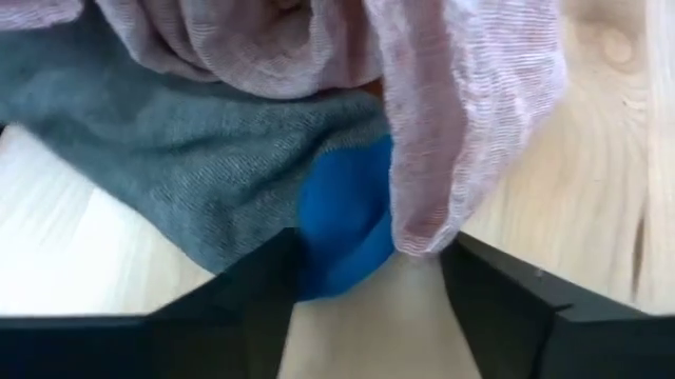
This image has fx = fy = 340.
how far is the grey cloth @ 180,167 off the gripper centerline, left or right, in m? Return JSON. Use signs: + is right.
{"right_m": -0.059}

